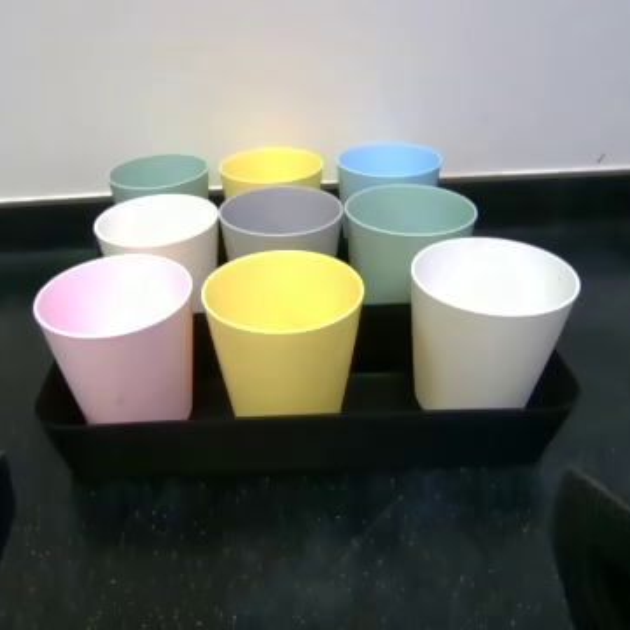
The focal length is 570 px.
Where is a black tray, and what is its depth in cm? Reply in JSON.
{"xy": [382, 434], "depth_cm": 27.1}
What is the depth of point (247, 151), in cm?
48.9
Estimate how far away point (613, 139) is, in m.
0.47
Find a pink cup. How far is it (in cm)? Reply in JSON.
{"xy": [114, 317], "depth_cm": 31.5}
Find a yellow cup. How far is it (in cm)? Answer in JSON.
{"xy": [282, 296], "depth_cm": 30.1}
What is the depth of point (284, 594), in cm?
23.6
